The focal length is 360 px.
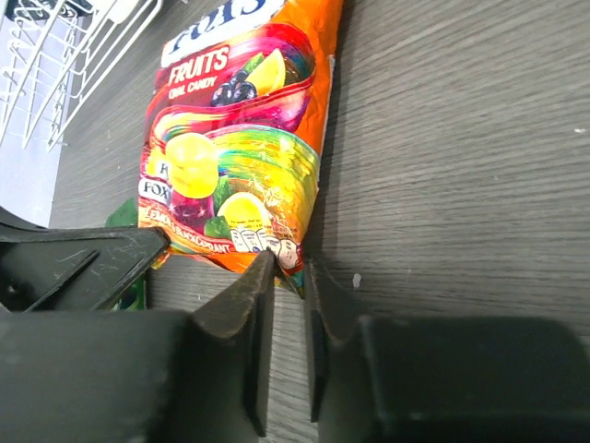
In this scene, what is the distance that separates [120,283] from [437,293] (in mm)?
156

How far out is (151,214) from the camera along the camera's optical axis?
188 millimetres

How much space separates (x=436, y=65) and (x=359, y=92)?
33mm

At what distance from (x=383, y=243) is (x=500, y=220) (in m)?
0.04

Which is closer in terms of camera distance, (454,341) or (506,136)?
(454,341)

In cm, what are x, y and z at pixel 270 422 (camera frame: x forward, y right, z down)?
(15.6, -1.1, 8.7)

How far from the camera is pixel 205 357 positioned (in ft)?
0.15

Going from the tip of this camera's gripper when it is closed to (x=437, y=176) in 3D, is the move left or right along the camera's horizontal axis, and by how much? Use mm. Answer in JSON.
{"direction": "right", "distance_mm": 50}

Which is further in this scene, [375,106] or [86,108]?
[86,108]

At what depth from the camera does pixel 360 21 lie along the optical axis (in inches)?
6.08

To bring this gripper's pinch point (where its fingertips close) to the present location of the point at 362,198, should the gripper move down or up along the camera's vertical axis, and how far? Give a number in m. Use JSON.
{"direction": "up", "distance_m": 0.026}

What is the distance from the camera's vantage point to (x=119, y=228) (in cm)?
19.7

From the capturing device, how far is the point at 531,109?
10.2 cm

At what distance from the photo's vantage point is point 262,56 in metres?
0.14

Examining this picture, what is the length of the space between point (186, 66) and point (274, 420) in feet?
0.54

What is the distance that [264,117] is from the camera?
0.14m

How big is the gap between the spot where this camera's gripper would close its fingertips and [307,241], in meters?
0.01

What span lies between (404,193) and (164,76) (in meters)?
0.13

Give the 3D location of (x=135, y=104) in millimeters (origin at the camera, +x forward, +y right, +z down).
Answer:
(345, -155, -112)

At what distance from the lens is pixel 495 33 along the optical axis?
0.11m

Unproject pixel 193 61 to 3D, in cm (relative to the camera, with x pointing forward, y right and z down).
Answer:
(16.6, -4.8, -7.4)

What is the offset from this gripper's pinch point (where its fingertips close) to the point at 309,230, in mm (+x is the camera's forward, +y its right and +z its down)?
(7, 8, -14)

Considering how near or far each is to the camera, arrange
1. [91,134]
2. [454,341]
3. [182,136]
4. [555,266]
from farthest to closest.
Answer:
[91,134], [182,136], [555,266], [454,341]

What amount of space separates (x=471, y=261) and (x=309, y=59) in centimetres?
9.4

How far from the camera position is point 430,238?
118 millimetres

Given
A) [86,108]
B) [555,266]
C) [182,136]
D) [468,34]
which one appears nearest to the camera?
[555,266]

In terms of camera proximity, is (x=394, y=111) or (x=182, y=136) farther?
(x=182, y=136)
